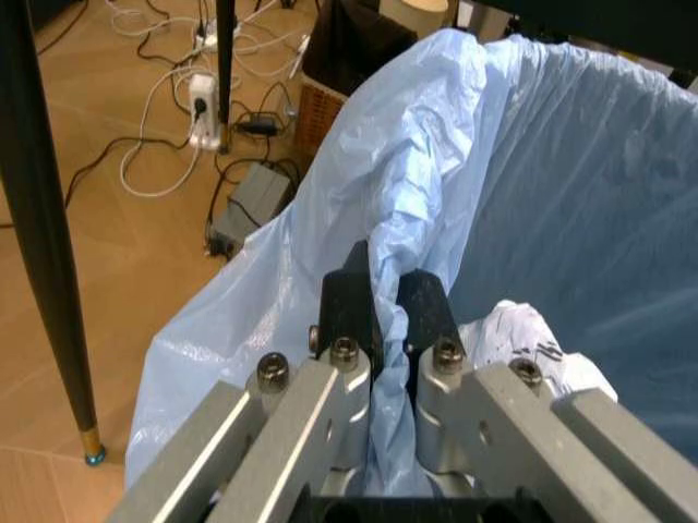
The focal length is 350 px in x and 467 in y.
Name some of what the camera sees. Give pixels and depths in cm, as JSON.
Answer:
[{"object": "power strip", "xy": [202, 104], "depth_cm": 103.3}, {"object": "bag", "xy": [413, 208], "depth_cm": 10.7}]

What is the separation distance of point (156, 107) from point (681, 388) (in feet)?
4.43

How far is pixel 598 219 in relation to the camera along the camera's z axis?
186 millimetres

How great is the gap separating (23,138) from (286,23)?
1.50 metres

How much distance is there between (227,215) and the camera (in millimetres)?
935

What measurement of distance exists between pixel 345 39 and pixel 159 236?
2.419 feet

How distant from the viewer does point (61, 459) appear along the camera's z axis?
2.057 feet

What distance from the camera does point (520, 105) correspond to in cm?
15.4

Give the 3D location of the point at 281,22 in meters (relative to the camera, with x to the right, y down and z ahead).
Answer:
(-0.300, -0.833, 1.625)

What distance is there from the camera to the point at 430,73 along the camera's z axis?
0.12 meters

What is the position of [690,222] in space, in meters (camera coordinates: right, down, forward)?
(0.164, -0.013, 0.165)

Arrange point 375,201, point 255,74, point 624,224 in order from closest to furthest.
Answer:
point 375,201
point 624,224
point 255,74

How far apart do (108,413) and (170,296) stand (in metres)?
0.23

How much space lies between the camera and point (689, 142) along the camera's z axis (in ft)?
0.50

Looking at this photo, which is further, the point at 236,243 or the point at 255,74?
the point at 255,74

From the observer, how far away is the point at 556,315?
0.717 feet

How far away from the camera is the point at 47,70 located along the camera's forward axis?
3.776ft

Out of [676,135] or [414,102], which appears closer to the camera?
[414,102]
